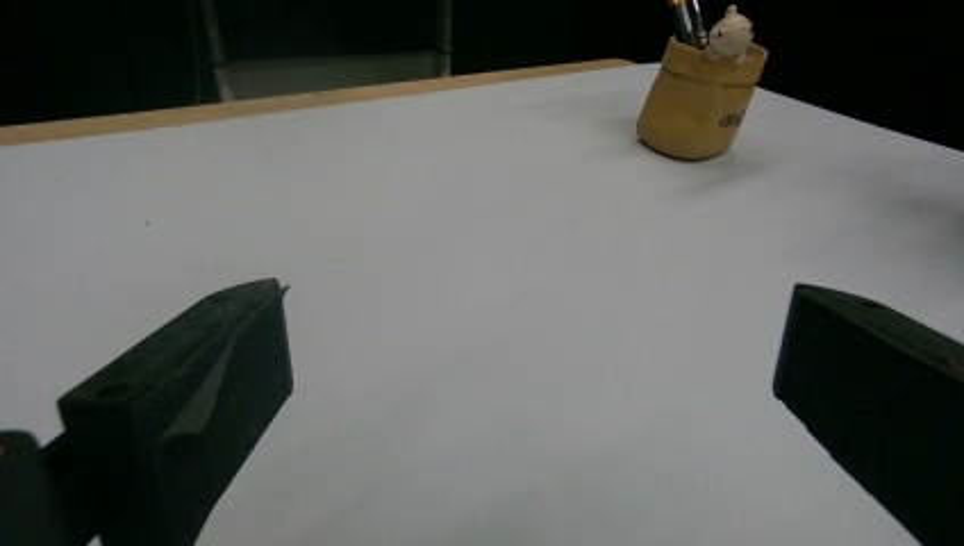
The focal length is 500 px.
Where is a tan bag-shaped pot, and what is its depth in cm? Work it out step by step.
Position in the image: (696, 101)
Edge pixels: (659, 79), (745, 113)
Apparent size = √((745 − 659)² + (113 − 79)²) = 92 px
True size ≈ 7.2 cm
Depth = focal length × true size / apparent size = 500 × 7.2 / 92 = 39.1 cm
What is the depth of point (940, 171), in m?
0.414
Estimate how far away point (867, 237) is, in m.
0.317
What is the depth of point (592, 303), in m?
0.241
